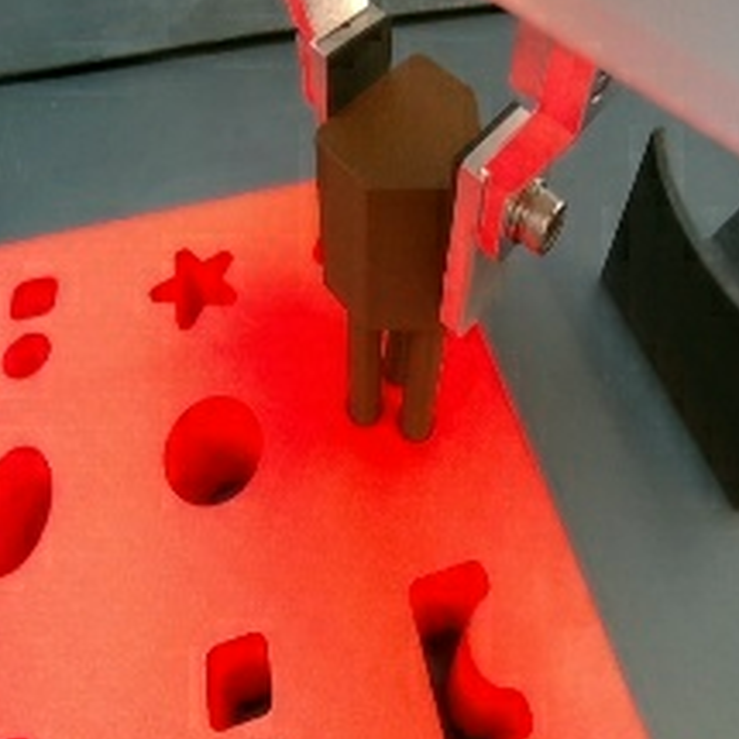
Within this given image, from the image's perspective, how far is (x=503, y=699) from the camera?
165 mm

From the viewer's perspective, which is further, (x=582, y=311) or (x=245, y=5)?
(x=245, y=5)

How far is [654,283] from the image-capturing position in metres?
0.271

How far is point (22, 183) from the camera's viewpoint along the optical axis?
34.4 centimetres

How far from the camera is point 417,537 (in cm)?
18.2

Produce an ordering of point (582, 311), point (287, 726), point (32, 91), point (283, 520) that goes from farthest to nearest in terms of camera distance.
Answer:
point (32, 91)
point (582, 311)
point (283, 520)
point (287, 726)

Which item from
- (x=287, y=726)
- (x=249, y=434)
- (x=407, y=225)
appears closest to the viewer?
(x=407, y=225)

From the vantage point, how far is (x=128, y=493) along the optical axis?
0.188 m

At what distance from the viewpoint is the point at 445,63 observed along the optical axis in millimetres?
425

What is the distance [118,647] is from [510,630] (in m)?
0.120

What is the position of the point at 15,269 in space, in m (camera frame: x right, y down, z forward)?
(-0.158, -0.033, 0.238)

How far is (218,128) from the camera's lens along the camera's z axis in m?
0.376

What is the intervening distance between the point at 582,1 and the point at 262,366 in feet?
0.547

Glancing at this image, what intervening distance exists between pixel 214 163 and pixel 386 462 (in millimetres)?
234

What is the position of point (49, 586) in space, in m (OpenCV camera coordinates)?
(-0.102, 0.052, 0.172)

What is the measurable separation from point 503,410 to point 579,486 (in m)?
0.069

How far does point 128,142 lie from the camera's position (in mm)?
367

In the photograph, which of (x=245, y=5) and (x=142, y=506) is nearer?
(x=142, y=506)

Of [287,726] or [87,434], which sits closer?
[287,726]

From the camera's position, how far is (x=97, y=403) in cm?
20.5

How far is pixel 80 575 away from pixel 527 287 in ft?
0.802

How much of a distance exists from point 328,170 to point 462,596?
0.121m

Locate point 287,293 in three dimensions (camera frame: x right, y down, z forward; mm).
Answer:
(-36, -25, 234)
